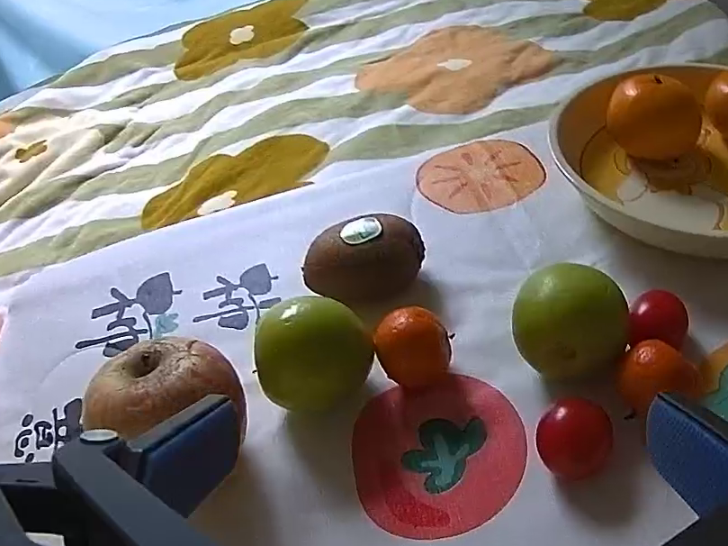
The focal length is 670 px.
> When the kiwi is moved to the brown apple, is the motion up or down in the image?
down
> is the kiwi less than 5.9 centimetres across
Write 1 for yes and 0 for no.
1
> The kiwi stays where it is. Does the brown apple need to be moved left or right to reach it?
right
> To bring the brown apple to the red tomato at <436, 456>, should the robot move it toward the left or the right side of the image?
right
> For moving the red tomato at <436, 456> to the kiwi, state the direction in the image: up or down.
up
